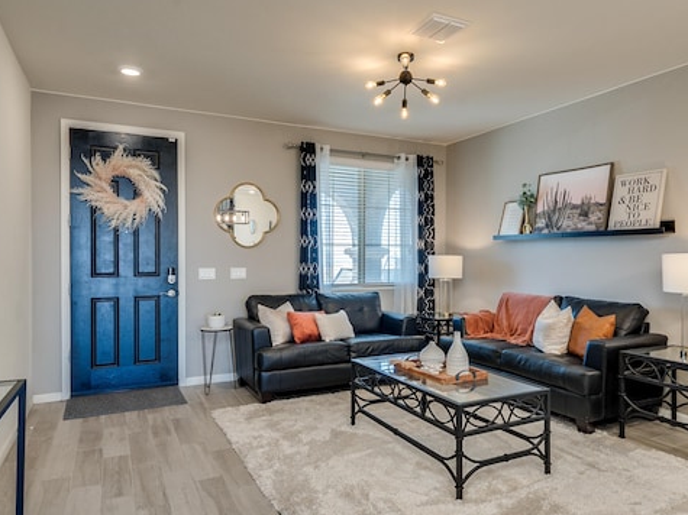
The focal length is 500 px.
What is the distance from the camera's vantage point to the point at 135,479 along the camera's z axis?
287 centimetres

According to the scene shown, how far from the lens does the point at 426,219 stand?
616 cm

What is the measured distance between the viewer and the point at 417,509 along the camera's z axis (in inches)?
95.2

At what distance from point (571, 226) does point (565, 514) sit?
113 inches

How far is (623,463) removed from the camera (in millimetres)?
2905

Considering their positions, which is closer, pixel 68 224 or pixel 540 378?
pixel 540 378

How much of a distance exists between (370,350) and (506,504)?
2242mm

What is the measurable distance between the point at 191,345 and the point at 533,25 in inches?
159

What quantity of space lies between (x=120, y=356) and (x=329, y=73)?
319cm

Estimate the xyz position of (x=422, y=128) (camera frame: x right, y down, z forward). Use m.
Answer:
(0.88, -1.45, 5.60)

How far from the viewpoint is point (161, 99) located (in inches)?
185

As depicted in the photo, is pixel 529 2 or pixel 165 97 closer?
pixel 529 2

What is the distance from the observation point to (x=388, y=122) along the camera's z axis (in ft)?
17.6

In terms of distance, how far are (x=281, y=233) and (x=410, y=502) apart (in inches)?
136

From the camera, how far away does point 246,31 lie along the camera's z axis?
3267 mm

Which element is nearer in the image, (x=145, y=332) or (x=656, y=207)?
(x=656, y=207)

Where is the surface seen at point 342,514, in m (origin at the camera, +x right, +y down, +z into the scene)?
(-0.01, 1.25, 2.40)

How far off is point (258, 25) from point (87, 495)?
2878mm

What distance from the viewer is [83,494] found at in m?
2.70

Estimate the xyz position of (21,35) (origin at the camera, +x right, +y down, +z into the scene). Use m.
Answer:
(-2.11, -1.45, 3.40)

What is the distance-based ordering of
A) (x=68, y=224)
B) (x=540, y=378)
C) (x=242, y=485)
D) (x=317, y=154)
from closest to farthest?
(x=242, y=485) < (x=540, y=378) < (x=68, y=224) < (x=317, y=154)

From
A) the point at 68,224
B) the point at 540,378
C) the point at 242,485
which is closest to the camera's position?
the point at 242,485

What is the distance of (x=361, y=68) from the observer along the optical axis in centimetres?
387
